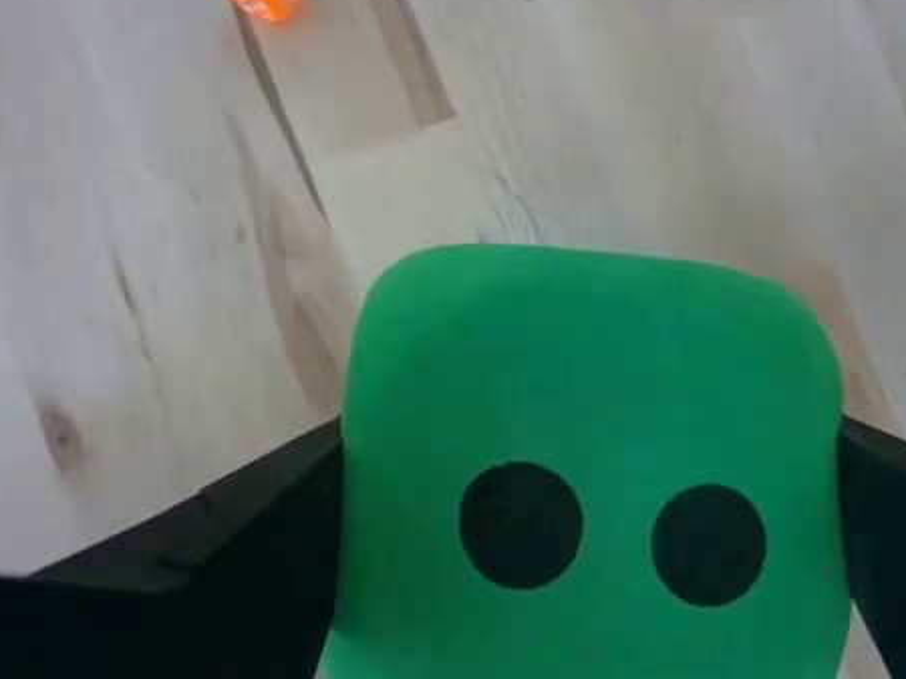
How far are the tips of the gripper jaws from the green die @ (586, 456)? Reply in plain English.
The distance from the fingertips to the green die @ (586, 456) is 20 mm.

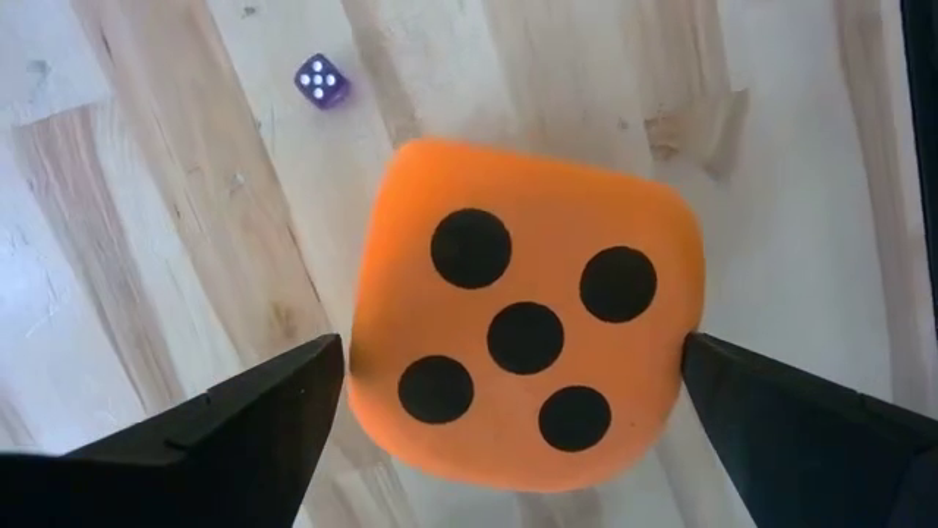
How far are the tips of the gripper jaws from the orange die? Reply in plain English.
The distance from the fingertips to the orange die is 11 mm.

